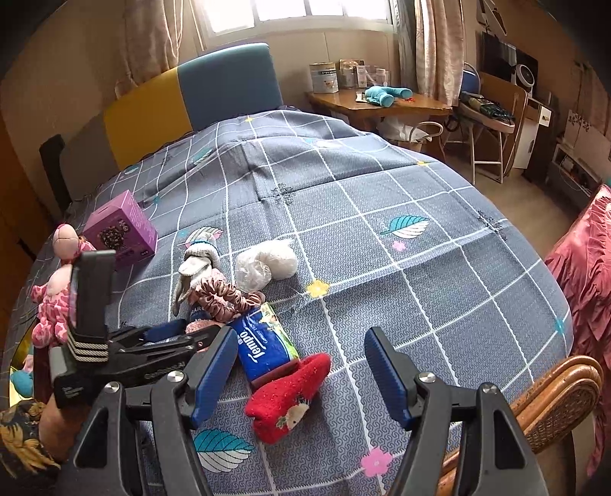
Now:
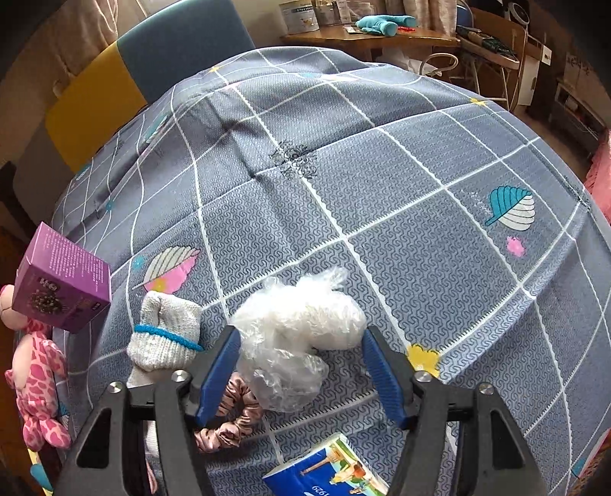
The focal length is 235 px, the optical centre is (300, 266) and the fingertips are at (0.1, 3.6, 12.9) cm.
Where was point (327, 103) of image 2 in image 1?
[312, 163]
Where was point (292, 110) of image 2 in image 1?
[290, 165]
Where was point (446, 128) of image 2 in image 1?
[382, 182]
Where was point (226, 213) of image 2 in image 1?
[241, 215]
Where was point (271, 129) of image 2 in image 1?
[276, 175]
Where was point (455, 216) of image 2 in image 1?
[361, 228]
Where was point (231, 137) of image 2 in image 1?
[252, 175]
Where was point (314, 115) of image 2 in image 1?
[302, 170]
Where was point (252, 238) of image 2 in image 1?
[252, 228]
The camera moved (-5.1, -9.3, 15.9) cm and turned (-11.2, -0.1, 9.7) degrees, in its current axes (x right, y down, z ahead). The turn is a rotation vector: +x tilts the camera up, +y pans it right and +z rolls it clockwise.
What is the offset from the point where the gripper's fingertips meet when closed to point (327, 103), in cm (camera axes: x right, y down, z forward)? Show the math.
In image 1: (312, 163)
Lens distortion: too large to triangulate
Depth by eye ≈ 23.5 cm
Right of the camera ≈ 3.4 cm
Down from the camera ≈ -19.8 cm
From the fingertips = (right, down, depth) - fingertips = (3.4, -19.8, 23.5) - (0.1, 3.6, 12.9) = (3.3, -23.4, 10.6) cm
If I closed now, would that point be between the fingertips? no
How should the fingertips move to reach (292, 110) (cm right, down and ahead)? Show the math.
In image 1: (290, 165)
Lens distortion: significant, but it mostly cancels in the depth
With the camera's turn undone = (290, 165) rotated by (11.2, 0.1, -9.7) degrees = (266, 109)
Parallax in x = 266 - 292 = -26 px
Pixels from centre = 266 - 300 = -34 px
Depth = (focal length * move right - pixels from centre * move ahead) / parallax = (235 * (-5.1) - (-34) * 15.9) / (-26) = (-1198.5 - (-540.6)) / (-26) = -657.9 / (-26) = 25.3 cm
Right of the camera ≈ -1.0 cm
Down from the camera ≈ -20.0 cm
From the fingertips = (right, down, depth) - fingertips = (-1.0, -20.0, 25.3) - (0.1, 3.6, 12.9) = (-1.1, -23.6, 12.4) cm
If I closed now, would that point be between the fingertips? no
